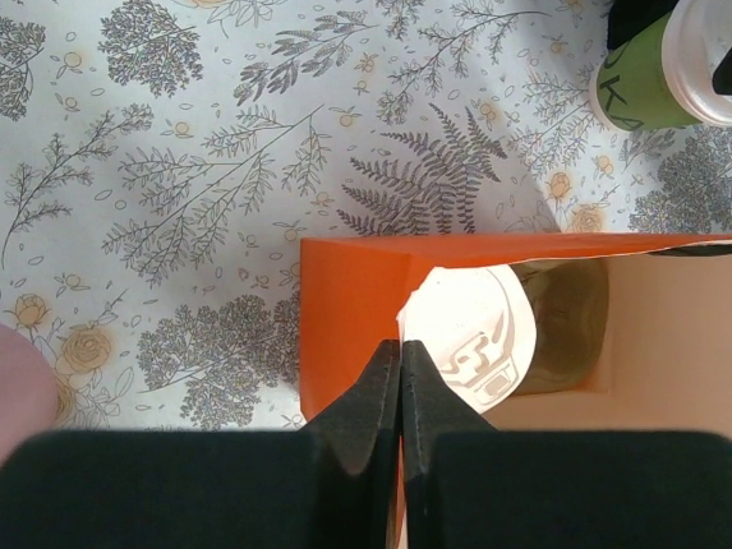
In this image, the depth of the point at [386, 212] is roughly 395mm.
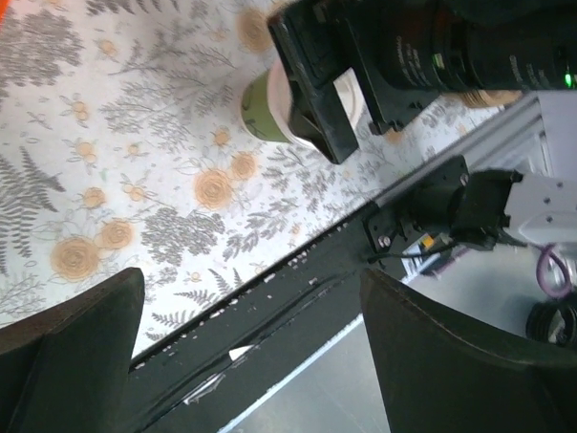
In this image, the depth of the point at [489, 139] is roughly 653mm.
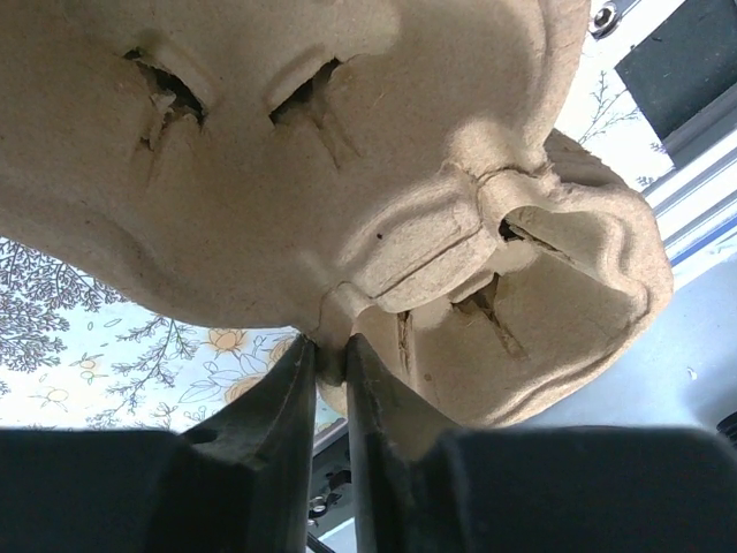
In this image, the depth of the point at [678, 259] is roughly 285mm.
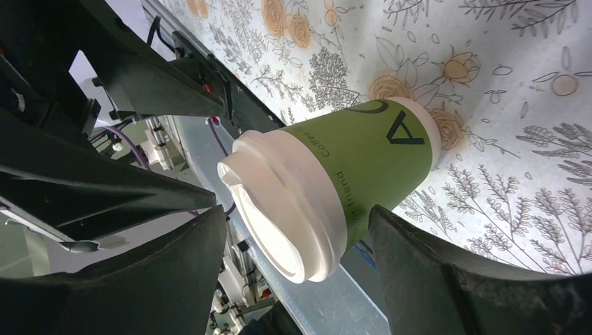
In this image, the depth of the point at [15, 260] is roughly 2759mm.
